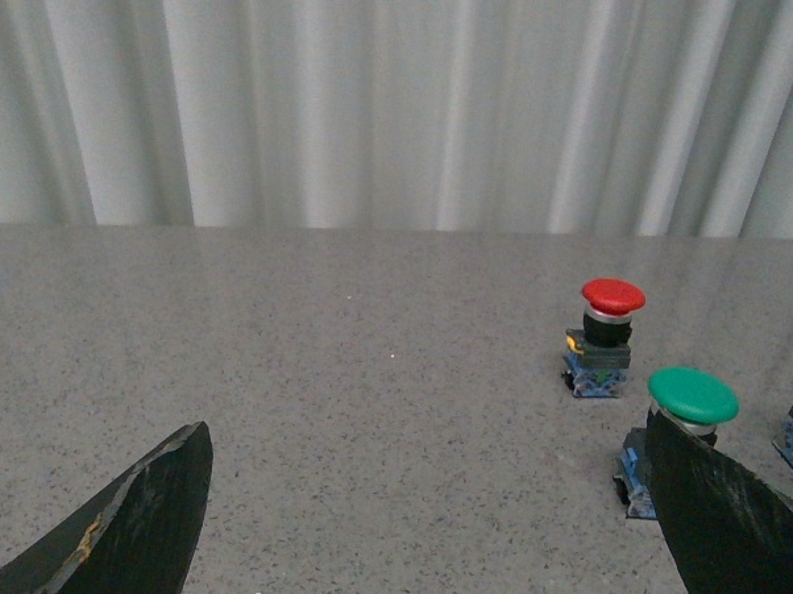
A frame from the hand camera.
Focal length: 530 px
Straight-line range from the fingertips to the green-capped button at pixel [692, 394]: 202 millimetres.
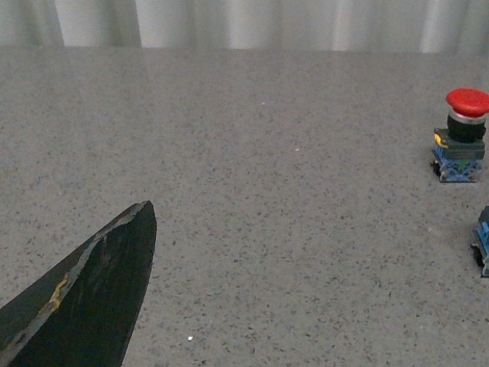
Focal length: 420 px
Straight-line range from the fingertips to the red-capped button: 272 millimetres.
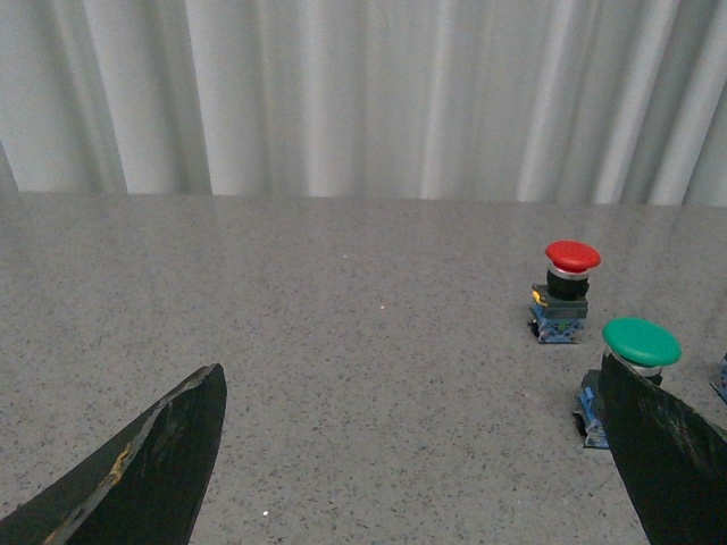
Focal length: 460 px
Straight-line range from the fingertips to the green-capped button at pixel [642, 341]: 202 millimetres.
